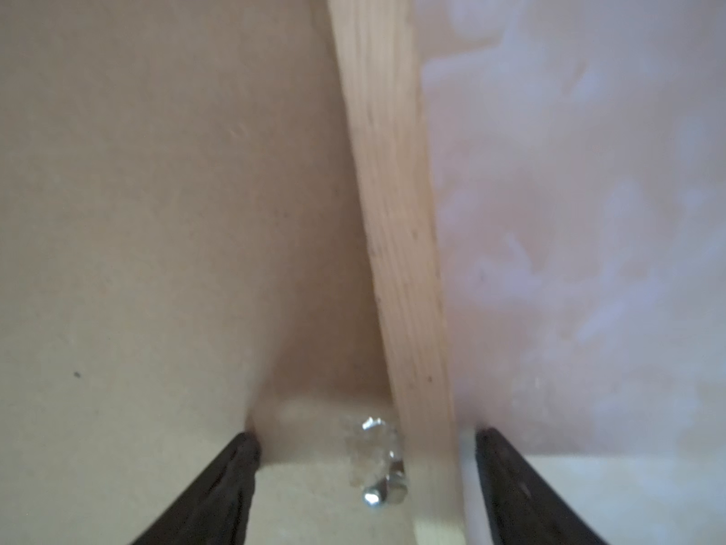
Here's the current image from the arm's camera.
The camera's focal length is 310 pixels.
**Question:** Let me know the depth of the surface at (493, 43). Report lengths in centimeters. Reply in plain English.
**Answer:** Relative to the camera, the surface at (493, 43) sits at a depth of 6.5 cm.

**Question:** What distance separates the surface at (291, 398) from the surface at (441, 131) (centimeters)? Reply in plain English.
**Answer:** Measured in 3D, the distance from the surface at (291, 398) to the surface at (441, 131) is 8.0 cm.

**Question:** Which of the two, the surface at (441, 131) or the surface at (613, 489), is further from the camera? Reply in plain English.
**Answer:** Between the surface at (613, 489) and the surface at (441, 131), the one that lies farther from the camera is the surface at (613, 489).

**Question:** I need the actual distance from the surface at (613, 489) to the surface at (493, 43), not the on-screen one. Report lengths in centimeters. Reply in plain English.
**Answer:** Measured in 3D, the distance from the surface at (613, 489) to the surface at (493, 43) is 12.3 cm.

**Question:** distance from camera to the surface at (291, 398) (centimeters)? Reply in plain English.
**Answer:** From where the picture was taken, the surface at (291, 398) is about 9.1 cm away.

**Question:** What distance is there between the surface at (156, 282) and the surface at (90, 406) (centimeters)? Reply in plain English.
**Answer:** The surface at (90, 406) lies at a distance from the surface at (156, 282) of about 5.1 cm.

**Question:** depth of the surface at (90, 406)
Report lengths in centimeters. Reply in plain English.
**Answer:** The depth at the surface at (90, 406) is 10.0 cm.

